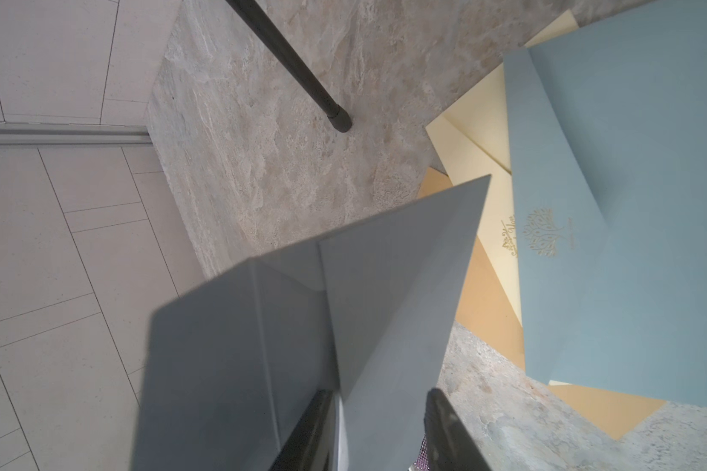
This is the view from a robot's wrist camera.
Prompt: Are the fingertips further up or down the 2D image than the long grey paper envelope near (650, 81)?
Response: Down

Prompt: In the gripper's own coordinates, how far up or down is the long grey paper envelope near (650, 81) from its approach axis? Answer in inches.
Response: Up 3.5 inches

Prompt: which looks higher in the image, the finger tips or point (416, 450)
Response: The finger tips

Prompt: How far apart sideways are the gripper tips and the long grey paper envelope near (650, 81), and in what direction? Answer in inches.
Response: Right 6.0 inches

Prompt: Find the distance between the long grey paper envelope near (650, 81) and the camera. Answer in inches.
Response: 6.3 inches

